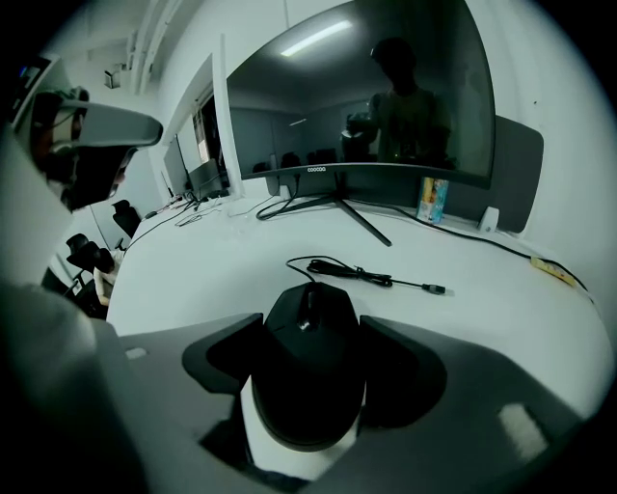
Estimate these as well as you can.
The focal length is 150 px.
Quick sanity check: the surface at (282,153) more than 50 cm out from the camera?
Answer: no
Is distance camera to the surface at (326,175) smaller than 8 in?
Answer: no
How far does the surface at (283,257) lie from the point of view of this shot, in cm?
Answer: 22.0 cm
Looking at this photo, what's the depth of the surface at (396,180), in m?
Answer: 0.298 m
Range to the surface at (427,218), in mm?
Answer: 249 mm
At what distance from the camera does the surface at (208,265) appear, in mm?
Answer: 222 mm
